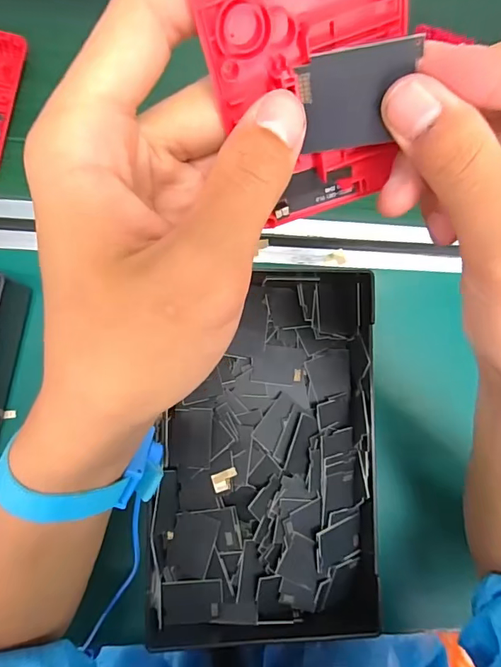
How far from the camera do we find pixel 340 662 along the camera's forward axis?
380 millimetres

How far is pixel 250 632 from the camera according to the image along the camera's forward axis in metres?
0.317

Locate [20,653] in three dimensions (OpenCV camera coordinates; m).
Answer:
(-0.116, 0.163, 0.229)

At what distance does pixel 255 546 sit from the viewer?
317 mm

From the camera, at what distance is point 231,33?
0.128 m

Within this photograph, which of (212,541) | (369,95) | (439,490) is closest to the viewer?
(369,95)

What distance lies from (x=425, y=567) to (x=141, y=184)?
38.2 cm

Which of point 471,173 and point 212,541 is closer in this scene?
point 471,173

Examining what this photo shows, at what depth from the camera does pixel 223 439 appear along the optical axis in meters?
0.319

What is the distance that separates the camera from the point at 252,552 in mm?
318

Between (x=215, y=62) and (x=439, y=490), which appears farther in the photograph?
(x=439, y=490)

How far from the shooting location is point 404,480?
38.7cm

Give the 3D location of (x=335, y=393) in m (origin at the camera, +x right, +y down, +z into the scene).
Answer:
(0.065, 0.046, 0.347)

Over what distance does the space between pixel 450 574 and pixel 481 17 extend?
1.924 feet

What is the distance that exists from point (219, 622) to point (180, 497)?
0.294 ft

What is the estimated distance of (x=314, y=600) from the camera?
0.323 meters

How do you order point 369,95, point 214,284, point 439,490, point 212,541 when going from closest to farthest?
point 214,284
point 369,95
point 212,541
point 439,490

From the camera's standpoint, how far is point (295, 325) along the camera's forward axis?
351 mm

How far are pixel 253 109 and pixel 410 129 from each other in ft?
0.160

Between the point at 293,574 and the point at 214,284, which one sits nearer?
the point at 214,284

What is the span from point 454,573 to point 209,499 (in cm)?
21.9

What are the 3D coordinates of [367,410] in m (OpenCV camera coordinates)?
(0.085, 0.056, 0.327)
